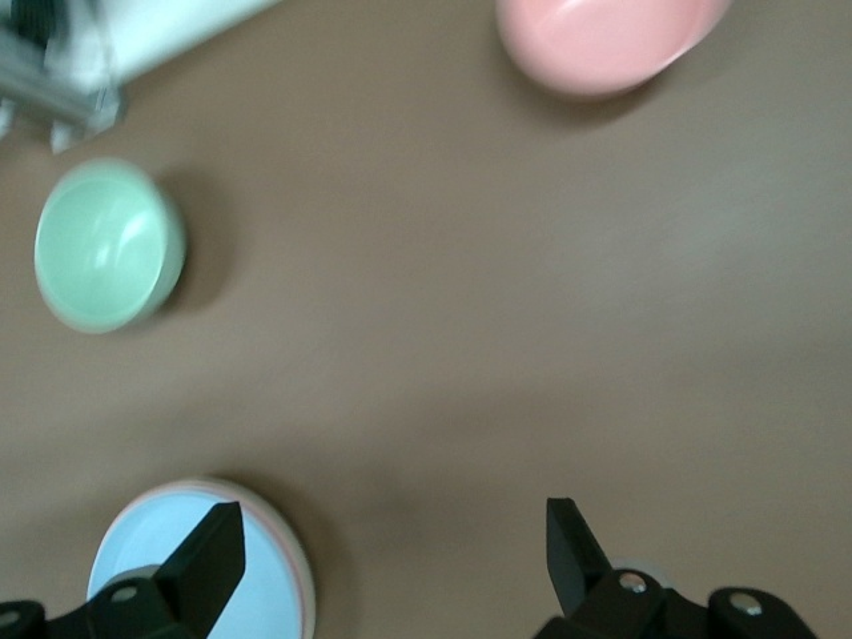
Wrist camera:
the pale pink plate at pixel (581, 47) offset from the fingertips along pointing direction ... 240 millimetres.
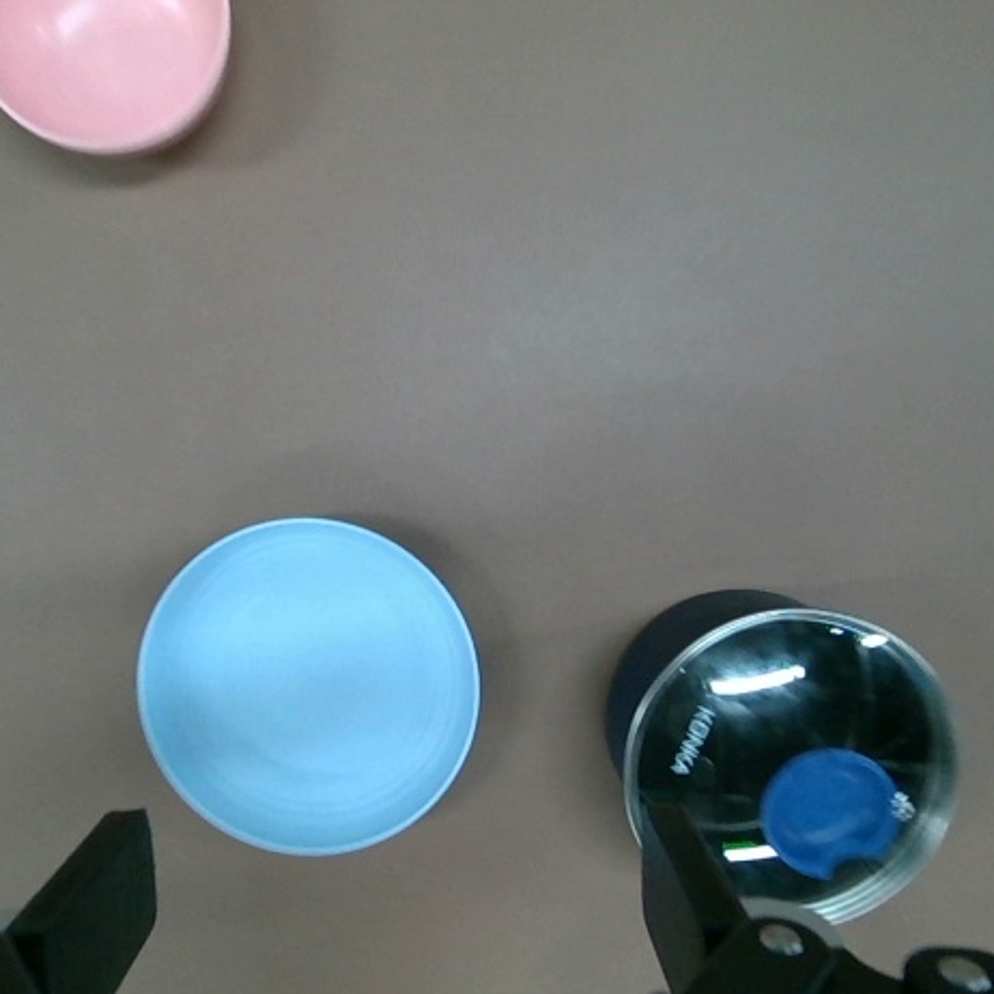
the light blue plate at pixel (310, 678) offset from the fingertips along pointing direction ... 328 millimetres.
